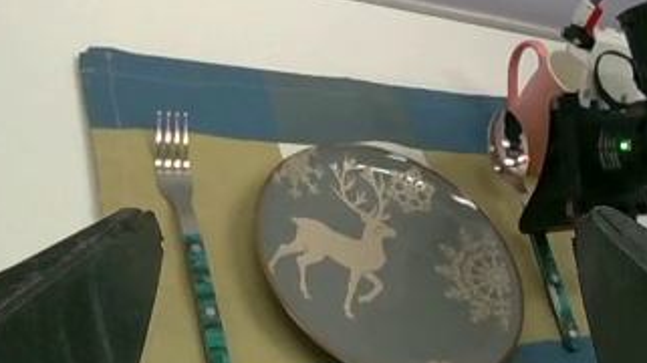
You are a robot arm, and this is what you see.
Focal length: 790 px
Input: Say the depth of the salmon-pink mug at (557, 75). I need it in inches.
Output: Depth: 26.5 in.
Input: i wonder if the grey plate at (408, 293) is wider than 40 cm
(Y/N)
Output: N
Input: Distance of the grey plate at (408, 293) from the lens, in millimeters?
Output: I'd say 564 mm.
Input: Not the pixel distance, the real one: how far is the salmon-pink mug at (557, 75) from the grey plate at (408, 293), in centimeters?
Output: They're about 23.5 cm apart.
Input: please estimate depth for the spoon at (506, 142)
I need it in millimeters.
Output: Depth: 674 mm.
